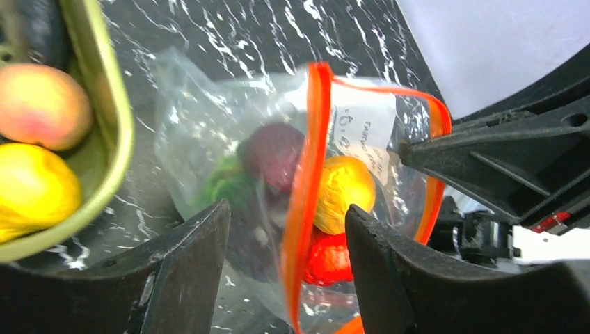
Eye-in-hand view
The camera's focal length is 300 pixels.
What's the camera depth reading for the olive-green bin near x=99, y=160? Tell me briefly.
Answer: The olive-green bin is at a depth of 305 millimeters.
Along the approach direction, how far is the yellow ball near x=347, y=186 past the fingertips? Use a full sentence.
Answer: The remaining forward travel before the fingers are even with the yellow ball near x=347, y=186 is 41 millimeters.
I'm aiming for the olive-green bin: left or right from here? Use a full sentence.
Answer: To center on the olive-green bin, the arm must translate left.
How far should you strafe to line up with the yellow ball near x=347, y=186? Use a full sentence.
Answer: The off-center distance of the yellow ball near x=347, y=186 from the gripper centerline is 41 millimeters to the right.
